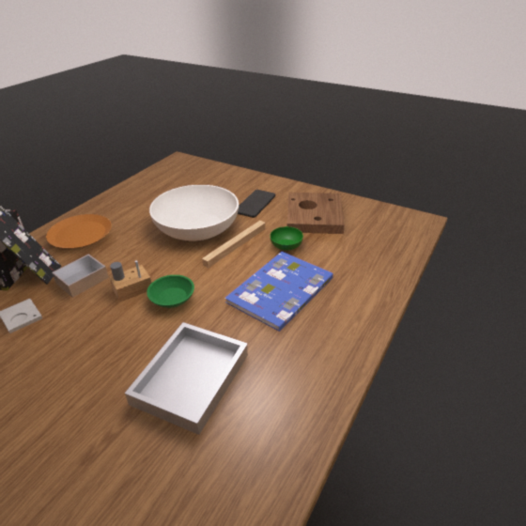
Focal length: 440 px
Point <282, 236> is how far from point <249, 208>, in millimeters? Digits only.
166
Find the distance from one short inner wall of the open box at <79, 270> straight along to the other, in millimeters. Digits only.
86
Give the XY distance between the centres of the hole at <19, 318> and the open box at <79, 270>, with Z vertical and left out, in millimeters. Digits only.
158
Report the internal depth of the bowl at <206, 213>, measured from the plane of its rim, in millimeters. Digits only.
64
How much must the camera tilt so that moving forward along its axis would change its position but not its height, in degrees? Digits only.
37
